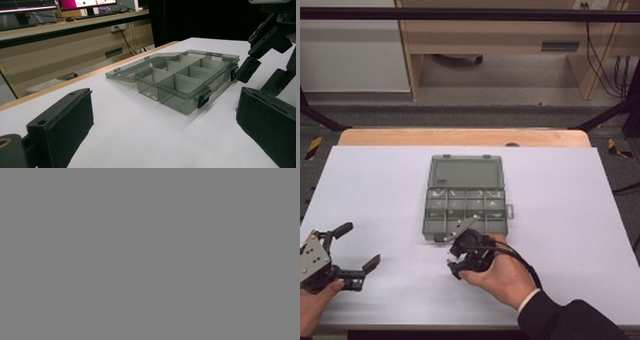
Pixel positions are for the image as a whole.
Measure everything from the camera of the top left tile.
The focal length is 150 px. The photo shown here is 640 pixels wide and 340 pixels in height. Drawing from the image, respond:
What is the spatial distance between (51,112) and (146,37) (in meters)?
1.702

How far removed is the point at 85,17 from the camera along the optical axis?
1.339 meters

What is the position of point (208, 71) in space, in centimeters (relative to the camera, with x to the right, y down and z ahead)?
(11.4, -2.2, 28.1)

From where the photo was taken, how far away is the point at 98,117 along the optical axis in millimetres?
256

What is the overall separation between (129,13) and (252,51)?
127.4 centimetres

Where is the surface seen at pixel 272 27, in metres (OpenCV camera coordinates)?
(0.185, -0.084, 0.221)

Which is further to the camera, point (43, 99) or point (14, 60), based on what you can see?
point (14, 60)

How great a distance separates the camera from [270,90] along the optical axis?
19.4 cm

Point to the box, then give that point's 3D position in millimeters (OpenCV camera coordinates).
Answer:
(181, 78), at (62, -9, 270)

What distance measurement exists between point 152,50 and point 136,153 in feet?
1.654

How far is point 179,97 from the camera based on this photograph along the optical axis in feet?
0.731

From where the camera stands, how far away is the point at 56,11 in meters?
1.556

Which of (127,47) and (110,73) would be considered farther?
(127,47)

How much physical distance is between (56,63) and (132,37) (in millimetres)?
764

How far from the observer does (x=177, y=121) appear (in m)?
0.226

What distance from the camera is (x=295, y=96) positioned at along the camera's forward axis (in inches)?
9.55

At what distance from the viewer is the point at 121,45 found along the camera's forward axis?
1.538 m

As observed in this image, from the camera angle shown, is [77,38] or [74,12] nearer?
[77,38]
